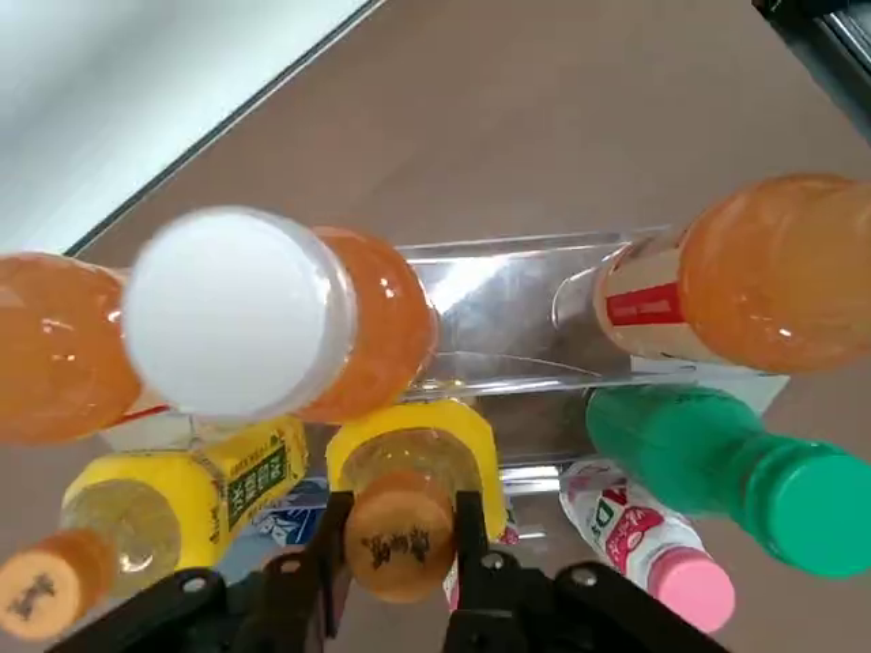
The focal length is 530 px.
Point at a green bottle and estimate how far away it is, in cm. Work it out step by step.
Position in the image: (690, 442)
Edge pixels: (715, 514), (760, 420)
Size in the image = sqrt((760 - 715)^2 + (514 - 420)^2) = 104 px
Real size ≈ 4.7 cm
Distance = focal length * real size / size in the image = 530 * 4.7 / 104 = 24.0 cm
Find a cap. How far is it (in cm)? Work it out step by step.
Position in the image: (240, 313)
Edge pixels: (122, 309), (354, 315)
Size in the image = sqrt((354 - 122)^2 + (315 - 309)^2) = 232 px
Real size ≈ 4.0 cm
Distance = focal length * real size / size in the image = 530 * 4.0 / 232 = 9.1 cm
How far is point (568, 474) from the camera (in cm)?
39.0
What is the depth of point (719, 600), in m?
0.27
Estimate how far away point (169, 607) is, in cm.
9.5
